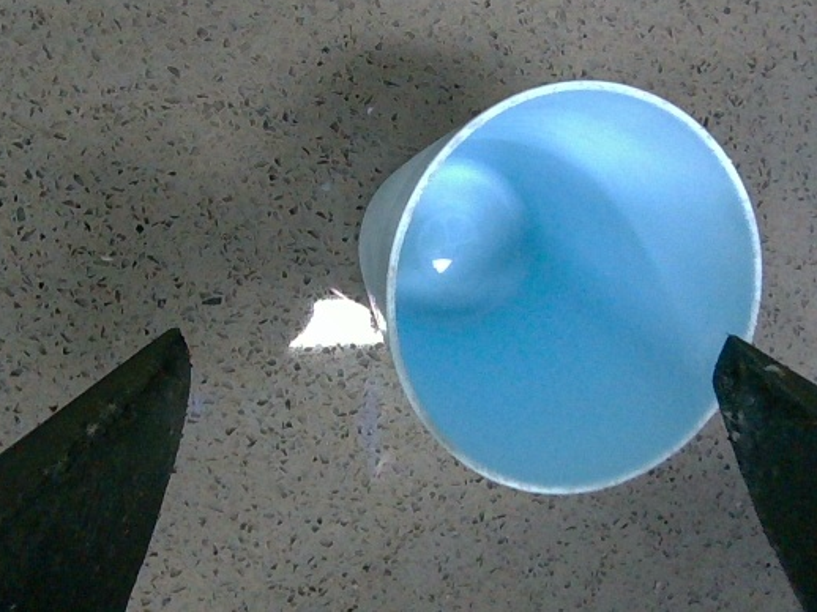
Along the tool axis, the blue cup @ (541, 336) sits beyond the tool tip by 58 millimetres.
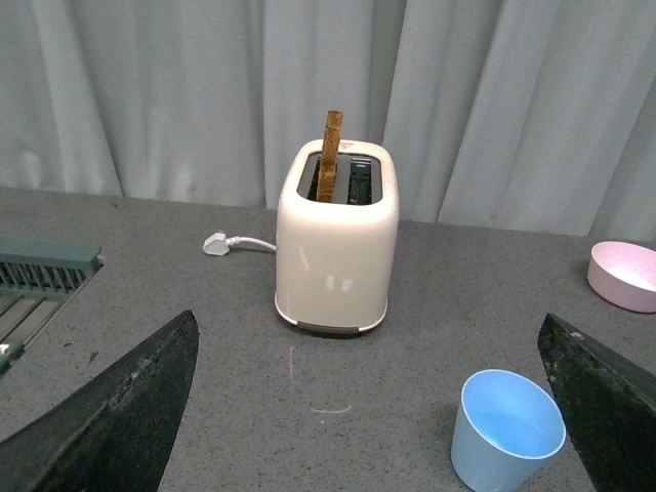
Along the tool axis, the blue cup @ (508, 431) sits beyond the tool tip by 156 millimetres.
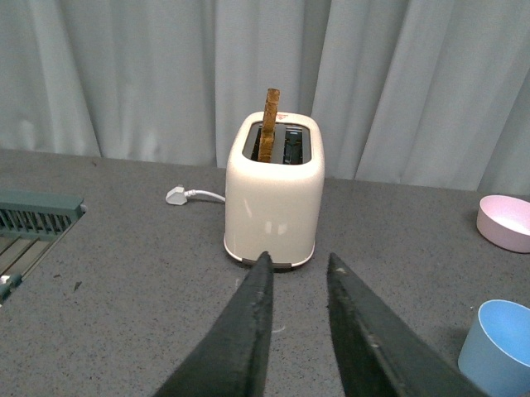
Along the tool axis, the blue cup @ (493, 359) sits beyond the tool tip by 117 millimetres.
